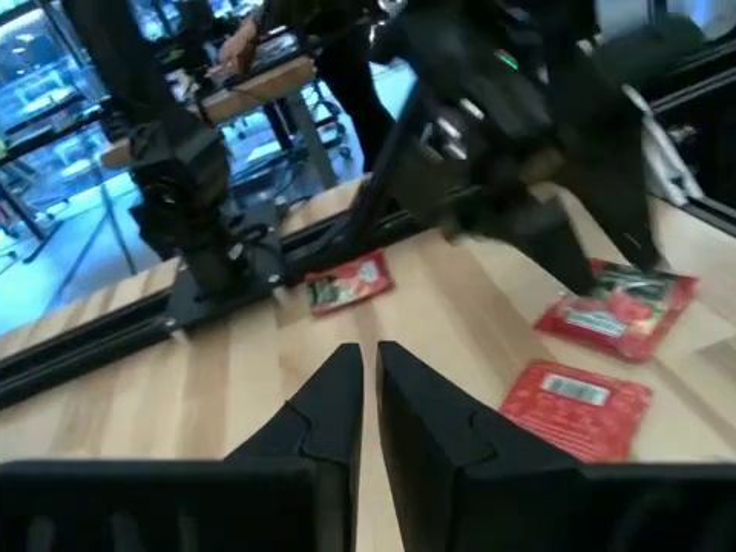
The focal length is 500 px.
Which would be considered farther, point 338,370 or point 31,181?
point 31,181

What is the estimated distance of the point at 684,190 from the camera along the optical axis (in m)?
0.387

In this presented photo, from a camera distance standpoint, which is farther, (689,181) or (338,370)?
(689,181)

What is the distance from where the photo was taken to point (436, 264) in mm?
428

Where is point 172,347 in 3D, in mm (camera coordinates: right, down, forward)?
(-188, 69, 462)

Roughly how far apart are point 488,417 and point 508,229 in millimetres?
260

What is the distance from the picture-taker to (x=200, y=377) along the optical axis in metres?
0.410

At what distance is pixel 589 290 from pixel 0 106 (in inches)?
169.78

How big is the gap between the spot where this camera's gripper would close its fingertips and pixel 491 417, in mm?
42

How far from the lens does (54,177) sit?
3588 mm

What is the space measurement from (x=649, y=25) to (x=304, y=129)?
184.3 cm

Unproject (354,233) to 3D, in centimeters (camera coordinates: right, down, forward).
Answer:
(-1.3, -3.9, 46.5)

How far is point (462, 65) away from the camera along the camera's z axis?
0.923ft

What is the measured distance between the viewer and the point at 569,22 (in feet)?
0.897

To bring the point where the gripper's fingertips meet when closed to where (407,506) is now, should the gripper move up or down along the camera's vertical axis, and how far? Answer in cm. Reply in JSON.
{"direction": "down", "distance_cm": 1.7}

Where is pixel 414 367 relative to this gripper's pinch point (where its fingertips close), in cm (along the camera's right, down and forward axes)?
(0.8, -0.3, -1.8)

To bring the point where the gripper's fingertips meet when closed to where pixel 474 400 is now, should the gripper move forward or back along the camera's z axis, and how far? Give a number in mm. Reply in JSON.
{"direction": "back", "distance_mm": 32}

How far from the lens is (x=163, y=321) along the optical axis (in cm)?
46.9

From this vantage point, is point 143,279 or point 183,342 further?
point 143,279

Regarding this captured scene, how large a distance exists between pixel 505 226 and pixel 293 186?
7.501ft

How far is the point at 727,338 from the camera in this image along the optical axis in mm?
281

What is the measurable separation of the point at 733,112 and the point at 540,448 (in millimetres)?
541

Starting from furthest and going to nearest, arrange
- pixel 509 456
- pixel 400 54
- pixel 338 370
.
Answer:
pixel 400 54 → pixel 338 370 → pixel 509 456

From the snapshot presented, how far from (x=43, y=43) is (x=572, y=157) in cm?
416.0

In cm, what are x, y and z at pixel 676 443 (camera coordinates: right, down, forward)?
(14.5, 7.9, 24.4)

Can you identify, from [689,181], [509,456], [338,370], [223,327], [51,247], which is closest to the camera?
[509,456]

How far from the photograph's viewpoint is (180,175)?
396mm
